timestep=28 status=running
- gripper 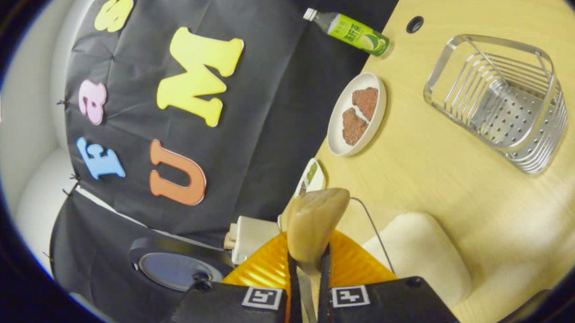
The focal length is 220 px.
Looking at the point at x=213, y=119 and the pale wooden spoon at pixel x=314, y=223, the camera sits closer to the pale wooden spoon at pixel x=314, y=223.
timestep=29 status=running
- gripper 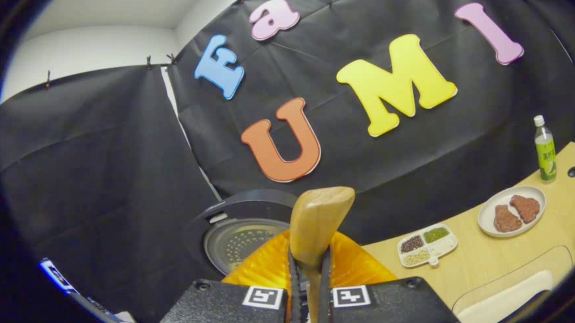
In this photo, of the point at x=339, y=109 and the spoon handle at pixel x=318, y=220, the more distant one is the point at x=339, y=109.
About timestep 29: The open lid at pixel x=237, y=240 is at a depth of 24.6cm.
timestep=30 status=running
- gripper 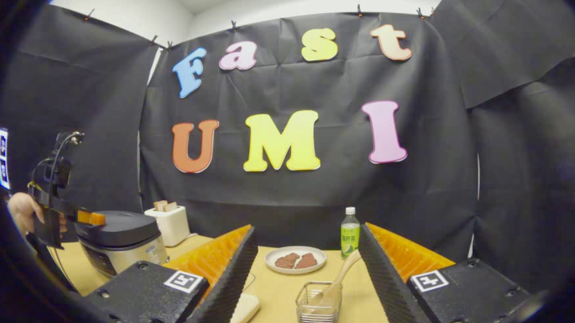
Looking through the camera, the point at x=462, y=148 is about 72.6cm away.
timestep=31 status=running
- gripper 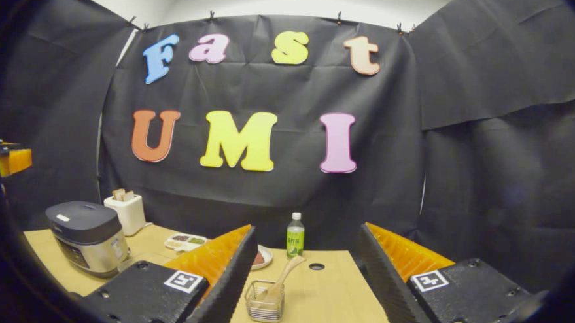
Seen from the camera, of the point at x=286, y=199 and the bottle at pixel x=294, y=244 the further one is the point at x=286, y=199.
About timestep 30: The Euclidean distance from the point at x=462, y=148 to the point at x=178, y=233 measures 133.9cm.
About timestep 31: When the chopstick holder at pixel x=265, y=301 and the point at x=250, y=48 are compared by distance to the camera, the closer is the chopstick holder at pixel x=265, y=301.
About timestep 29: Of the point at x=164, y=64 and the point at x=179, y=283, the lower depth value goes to the point at x=179, y=283.
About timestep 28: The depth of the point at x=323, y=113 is 70.5cm.
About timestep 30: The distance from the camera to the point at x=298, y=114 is 98.5cm.
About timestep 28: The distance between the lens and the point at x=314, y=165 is 60.4cm.
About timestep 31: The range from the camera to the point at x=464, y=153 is 63.8cm.
